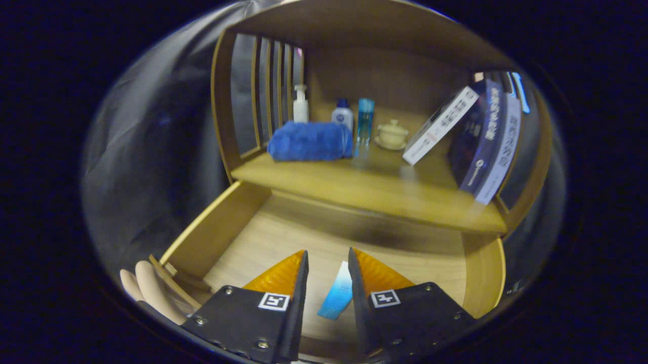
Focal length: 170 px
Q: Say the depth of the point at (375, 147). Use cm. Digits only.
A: 40.6
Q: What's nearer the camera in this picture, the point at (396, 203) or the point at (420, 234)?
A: point at (396, 203)
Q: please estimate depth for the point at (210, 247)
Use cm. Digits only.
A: 21.9
